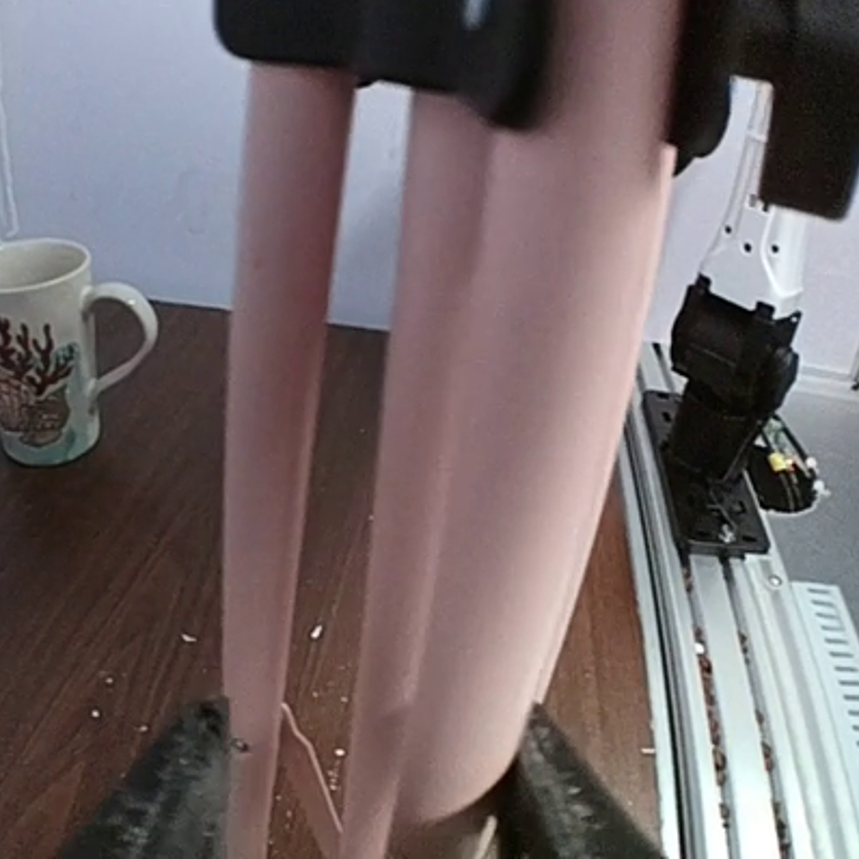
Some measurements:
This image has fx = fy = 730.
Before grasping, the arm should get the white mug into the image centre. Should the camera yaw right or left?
left

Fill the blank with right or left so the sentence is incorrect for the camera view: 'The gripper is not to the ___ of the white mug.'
right

